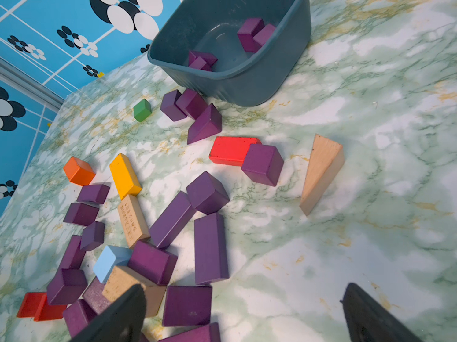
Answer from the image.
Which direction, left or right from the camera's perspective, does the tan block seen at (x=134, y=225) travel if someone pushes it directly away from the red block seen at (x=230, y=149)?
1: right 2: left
2
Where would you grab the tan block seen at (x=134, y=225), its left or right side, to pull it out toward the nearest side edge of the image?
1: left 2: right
1
